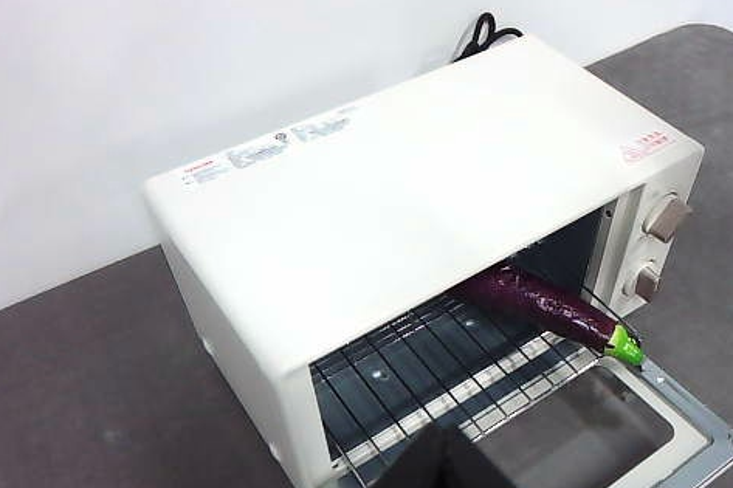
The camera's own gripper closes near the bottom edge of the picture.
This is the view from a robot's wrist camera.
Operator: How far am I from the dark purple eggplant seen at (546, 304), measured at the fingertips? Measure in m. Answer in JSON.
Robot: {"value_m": 0.434}
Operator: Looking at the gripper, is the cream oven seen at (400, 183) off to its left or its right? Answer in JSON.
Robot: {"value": "left"}
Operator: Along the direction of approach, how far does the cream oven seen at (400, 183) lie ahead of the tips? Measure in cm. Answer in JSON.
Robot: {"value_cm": 39.1}
